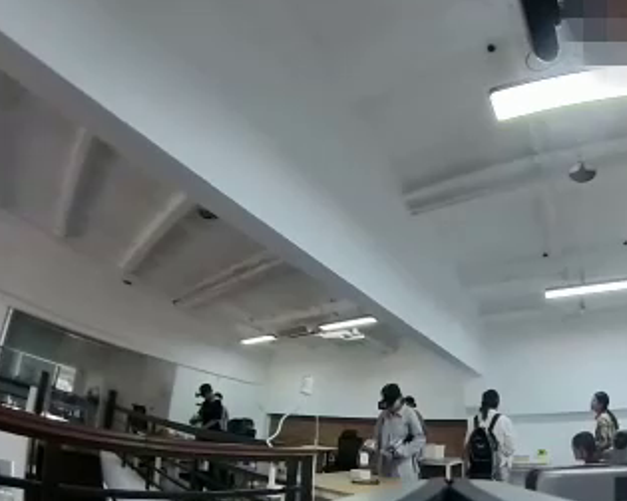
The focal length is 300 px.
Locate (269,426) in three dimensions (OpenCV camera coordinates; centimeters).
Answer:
(-133.6, 414.9, 688.4)

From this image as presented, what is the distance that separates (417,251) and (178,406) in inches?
235.82

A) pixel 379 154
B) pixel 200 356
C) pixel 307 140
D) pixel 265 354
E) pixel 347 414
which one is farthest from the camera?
pixel 265 354

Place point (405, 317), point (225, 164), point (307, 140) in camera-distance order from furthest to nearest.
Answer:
point (405, 317) > point (307, 140) > point (225, 164)

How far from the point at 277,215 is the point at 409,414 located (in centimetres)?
190.7

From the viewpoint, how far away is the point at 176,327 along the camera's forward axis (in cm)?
678.2

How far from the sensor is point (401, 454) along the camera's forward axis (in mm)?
2055

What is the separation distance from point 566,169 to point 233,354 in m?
7.384

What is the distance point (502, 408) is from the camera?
11.798 feet

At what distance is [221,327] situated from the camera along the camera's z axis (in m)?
7.397

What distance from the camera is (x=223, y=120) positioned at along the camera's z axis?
1.860m

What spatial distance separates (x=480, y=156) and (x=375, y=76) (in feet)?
4.060

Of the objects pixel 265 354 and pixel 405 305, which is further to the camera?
pixel 265 354

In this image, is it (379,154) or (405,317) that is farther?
(379,154)

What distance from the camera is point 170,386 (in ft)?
20.760

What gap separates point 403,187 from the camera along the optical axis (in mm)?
3359

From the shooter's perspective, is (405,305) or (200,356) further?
(200,356)

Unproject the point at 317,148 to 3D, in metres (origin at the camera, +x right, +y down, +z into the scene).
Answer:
(0.006, -0.785, 2.452)

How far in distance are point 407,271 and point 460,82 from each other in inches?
71.72

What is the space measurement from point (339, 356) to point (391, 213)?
4.227 m

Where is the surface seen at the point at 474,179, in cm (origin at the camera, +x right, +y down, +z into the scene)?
(154.7, -79.9, 281.9)

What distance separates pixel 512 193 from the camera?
2.728 meters

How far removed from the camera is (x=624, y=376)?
98.83 inches
